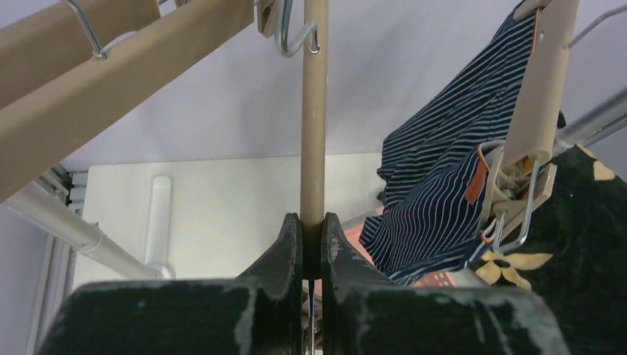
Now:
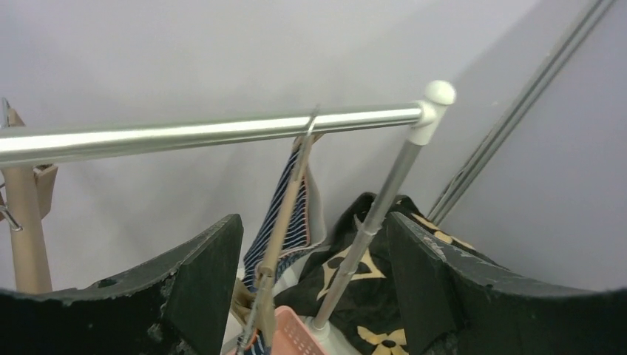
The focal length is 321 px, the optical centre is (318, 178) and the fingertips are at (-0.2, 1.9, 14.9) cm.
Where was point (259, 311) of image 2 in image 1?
[527, 206]
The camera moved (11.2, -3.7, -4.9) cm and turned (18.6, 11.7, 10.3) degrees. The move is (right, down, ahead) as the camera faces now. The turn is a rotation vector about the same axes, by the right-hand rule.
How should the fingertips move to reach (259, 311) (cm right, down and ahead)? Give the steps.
Same point in image 1: (527, 206)
Lens distortion: small
Corrected for the turn = (527, 206) rotated by (-18.6, -11.7, -10.3) degrees = (464, 277)
Disparity in x = 464 − 259 = 205 px
Pixels from centre = 464 − 318 = 146 px
Depth = (focal length × move right − pixels from centre × move ahead) / disparity = (321 × 11.2 − 146 × (-4.9)) / 205 = (3595.2 − (-715.4)) / 205 = 4310.6 / 205 = 21.0 cm
Right of the camera = (x − centre x) × depth / focal length = (259 − 318) × 21.0 / 321 = -3.9 cm
Down from the camera = (y − centre y) × depth / focal length = (311 − 178) × 21.0 / 321 = 8.7 cm
Offset = (right, down, depth) − fingertips = (-3.9, 8.7, 21.0) − (-0.2, 1.9, 14.9) = (-3.7, 6.8, 6.1) cm
Between the fingers? no
